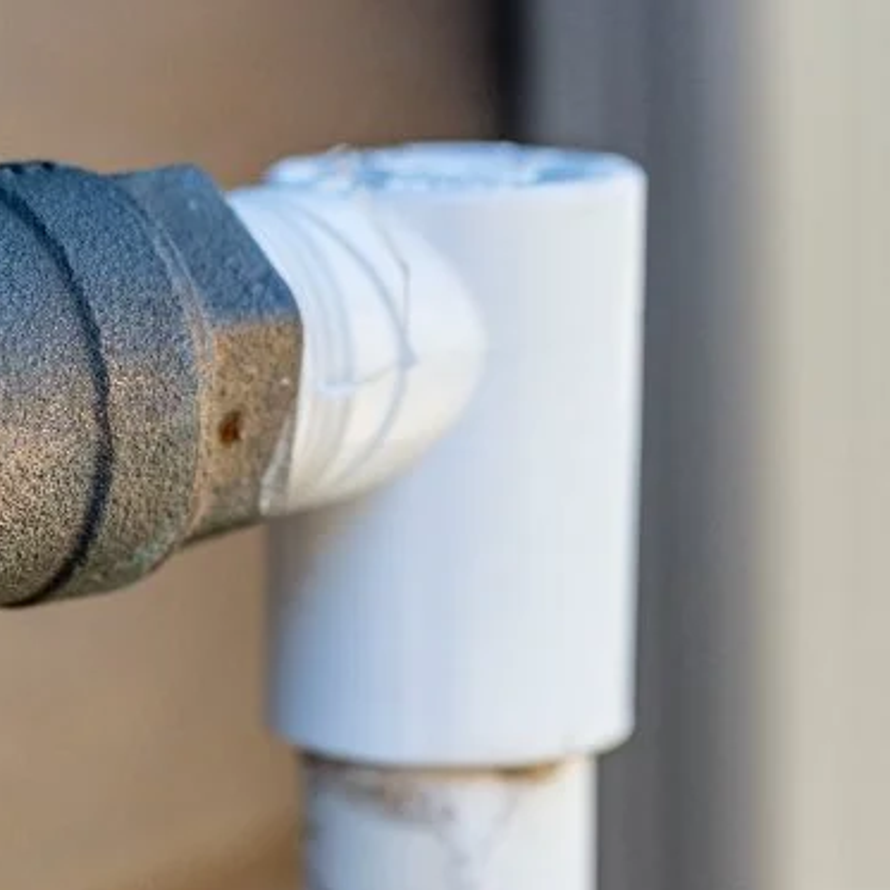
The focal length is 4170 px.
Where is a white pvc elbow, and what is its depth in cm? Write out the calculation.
Pixel: (466, 449)
Edges: (456, 764), (461, 144)
Span in the image = sqrt((461 - 456)^2 + (764 - 144)^2) = 620 px
Real span ≈ 6.8 cm
Depth = focal length * real span / span in the image = 4170 * 6.8 / 620 = 45.7 cm
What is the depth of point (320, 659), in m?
0.472
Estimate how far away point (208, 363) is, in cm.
39.7
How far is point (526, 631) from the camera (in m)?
0.462
